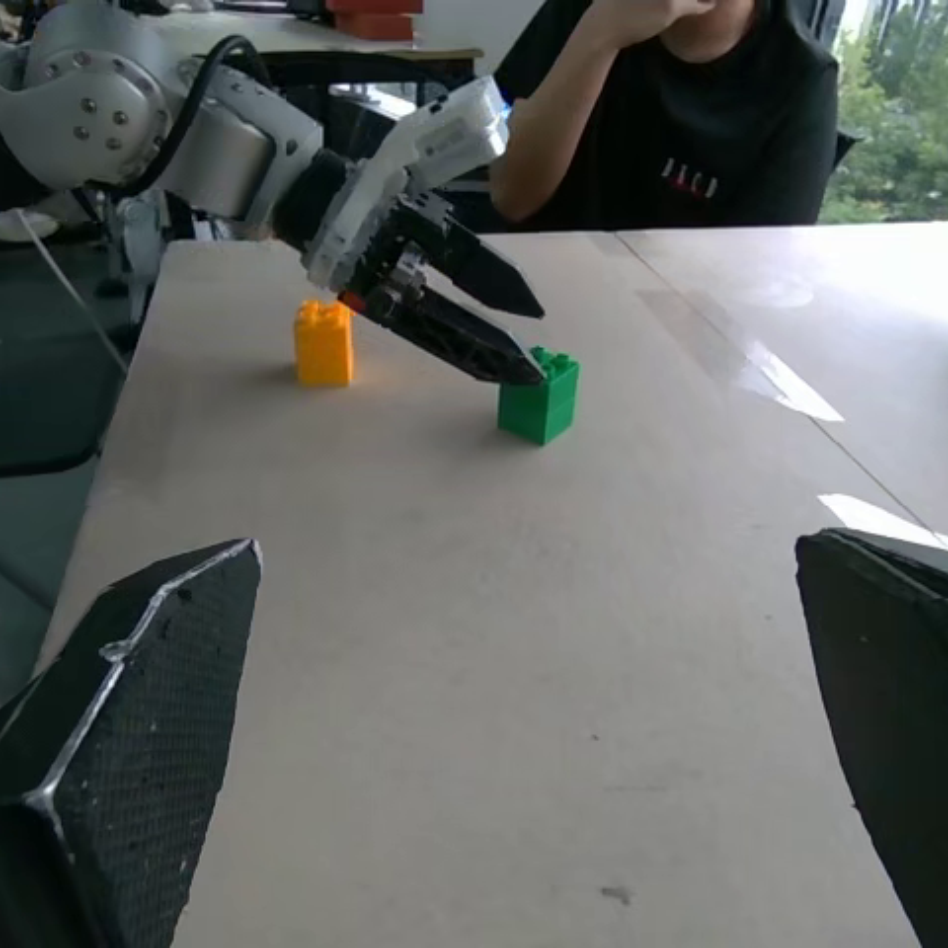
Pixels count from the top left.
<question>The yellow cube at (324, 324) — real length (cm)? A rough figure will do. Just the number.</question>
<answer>5</answer>
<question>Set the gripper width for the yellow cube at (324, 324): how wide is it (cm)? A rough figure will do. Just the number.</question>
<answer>3</answer>
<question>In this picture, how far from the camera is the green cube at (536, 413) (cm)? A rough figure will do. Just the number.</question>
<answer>40</answer>
